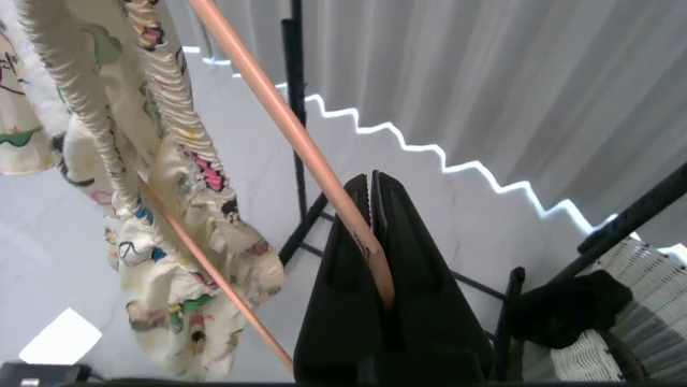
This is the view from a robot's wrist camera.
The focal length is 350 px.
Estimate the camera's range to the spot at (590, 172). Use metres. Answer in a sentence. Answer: Looking through the camera, the spot at (590, 172) is about 1.18 m away.
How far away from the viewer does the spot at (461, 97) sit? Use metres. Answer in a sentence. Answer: The camera sees the spot at (461, 97) at a depth of 1.26 m.
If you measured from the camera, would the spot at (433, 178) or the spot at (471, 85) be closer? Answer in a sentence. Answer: When the spot at (433, 178) and the spot at (471, 85) are compared by distance to the camera, the closer is the spot at (471, 85).
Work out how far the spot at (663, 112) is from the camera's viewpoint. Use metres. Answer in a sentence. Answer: Along the camera's viewing axis, the spot at (663, 112) is 0.96 m out.
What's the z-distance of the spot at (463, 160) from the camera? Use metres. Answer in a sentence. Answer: The camera is separated from the spot at (463, 160) by 1.43 m.
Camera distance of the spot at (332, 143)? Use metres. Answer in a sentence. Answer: The spot at (332, 143) appears at a camera distance of 1.50 m.
